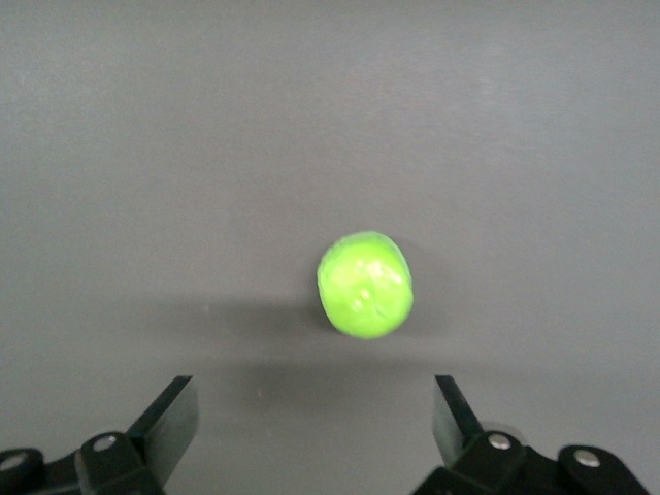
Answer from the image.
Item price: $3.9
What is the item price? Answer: $3.9
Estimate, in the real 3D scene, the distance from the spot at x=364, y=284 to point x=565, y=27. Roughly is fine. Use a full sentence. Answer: The segment joining the spot at x=364, y=284 and point x=565, y=27 has a length of 25 centimeters.
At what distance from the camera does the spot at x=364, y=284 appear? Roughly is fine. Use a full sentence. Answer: The estimated depth of the spot at x=364, y=284 from the camera is 25 centimeters.
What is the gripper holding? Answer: Nothing
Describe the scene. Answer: A bright green, shiny, roundish object sits on a plain grey surface, casting soft shadows. Two black gripper fingers with visible screws reach in from the bottom corners. Nothing else is on the surface.
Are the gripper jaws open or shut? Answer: Open
